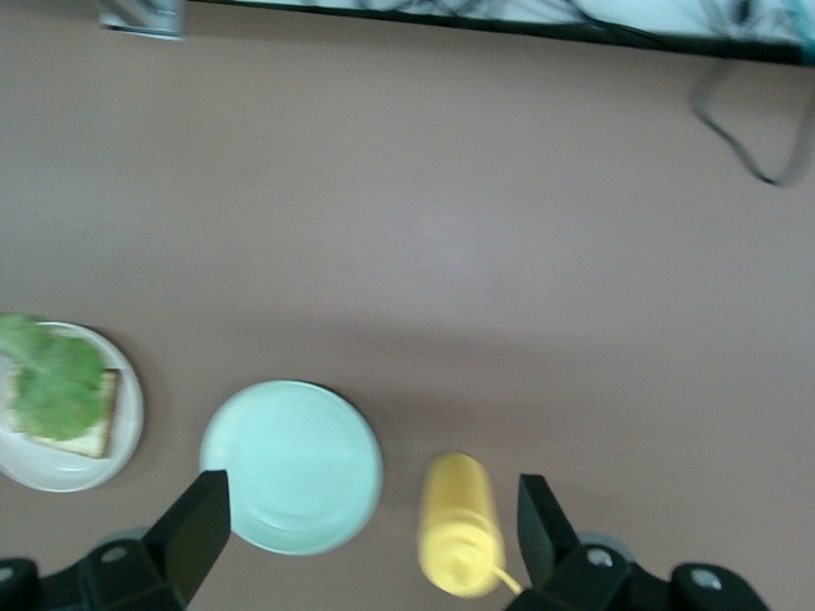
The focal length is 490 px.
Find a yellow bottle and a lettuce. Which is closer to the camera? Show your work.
Yellow bottle: pixel (460, 535), depth: about 39.2 cm
Lettuce: pixel (57, 404), depth: about 55.8 cm
Depths: 39.2 < 55.8
Closer: yellow bottle
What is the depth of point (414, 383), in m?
0.56
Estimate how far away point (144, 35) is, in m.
0.56
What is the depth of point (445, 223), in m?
0.55
